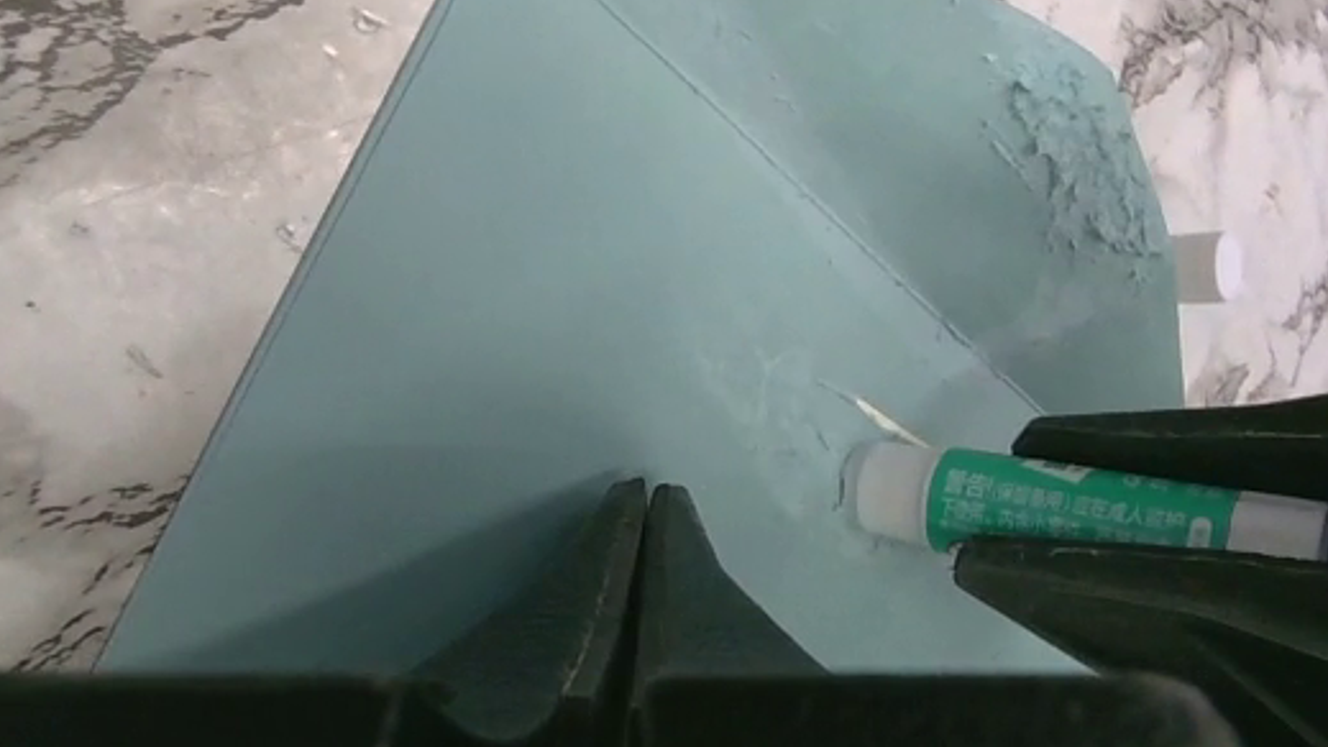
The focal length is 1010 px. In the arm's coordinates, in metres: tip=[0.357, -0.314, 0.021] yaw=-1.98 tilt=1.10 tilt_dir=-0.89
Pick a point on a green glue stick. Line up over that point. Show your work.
Green glue stick: pixel (932, 497)
Where the gripper would land: (623, 505)
Gap right in the image ~ 0.052 m
Gap up in the image ~ 0.000 m
Image right, in the arm's axes = (cos(yaw), sin(yaw)) = (cos(-1.98), sin(-1.98)) = (-0.398, -0.917)
Image up, in the arm's axes = (-sin(yaw), cos(yaw)) = (0.917, -0.398)
Move = gap right * image right + gap up * image up = 0.052 * (-0.398, -0.917) + 0.000 * (0.917, -0.398) = (-0.021, -0.048) m
New position = tip + move = (0.357, -0.314) + (-0.021, -0.048) = (0.336, -0.362) m
Distance to move = sqrt((-0.021)**2 + (-0.048)**2) = 0.052 m
Lined up before moving (within 0.02 m)? 0.052 >= 0.02, so no
